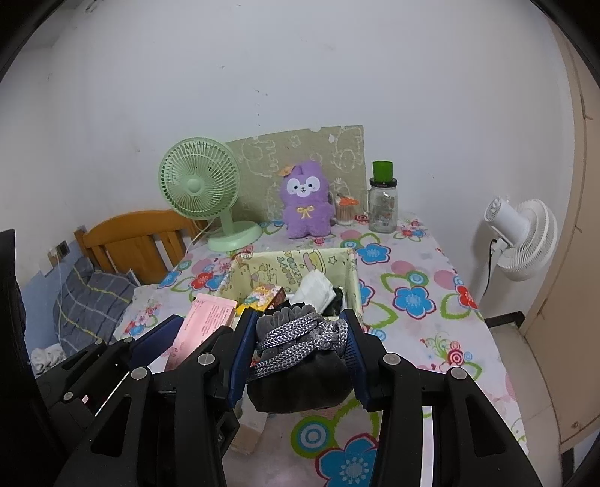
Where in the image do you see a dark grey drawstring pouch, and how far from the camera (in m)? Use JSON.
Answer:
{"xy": [300, 382], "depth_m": 0.087}

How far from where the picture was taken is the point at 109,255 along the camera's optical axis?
3.152 ft

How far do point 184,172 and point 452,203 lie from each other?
2.662 feet

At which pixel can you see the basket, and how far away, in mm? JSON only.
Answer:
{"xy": [353, 277], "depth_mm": 299}

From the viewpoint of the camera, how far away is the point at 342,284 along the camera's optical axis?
388 millimetres

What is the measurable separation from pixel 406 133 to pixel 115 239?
1.266 metres

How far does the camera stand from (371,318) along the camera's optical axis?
1.161ft

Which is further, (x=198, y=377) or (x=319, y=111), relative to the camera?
(x=319, y=111)

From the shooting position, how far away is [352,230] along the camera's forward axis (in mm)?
625

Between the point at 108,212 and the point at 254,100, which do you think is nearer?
the point at 254,100

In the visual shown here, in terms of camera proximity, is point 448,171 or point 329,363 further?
point 448,171

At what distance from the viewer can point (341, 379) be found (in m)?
0.089

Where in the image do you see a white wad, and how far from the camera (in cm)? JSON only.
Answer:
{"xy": [313, 289], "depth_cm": 33.6}

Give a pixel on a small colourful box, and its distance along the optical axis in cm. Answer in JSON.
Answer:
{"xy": [263, 296], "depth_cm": 35.5}

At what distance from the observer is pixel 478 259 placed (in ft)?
2.407

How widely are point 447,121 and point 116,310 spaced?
139.2cm

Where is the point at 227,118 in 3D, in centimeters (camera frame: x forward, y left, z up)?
(59.4, 21.8, 42.2)

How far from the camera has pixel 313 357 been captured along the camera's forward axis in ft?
0.295

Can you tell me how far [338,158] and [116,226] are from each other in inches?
38.62

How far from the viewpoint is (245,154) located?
654mm

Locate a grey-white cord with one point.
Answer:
(289, 358)

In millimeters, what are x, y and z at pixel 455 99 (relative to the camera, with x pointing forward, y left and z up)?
(459, -486, 486)
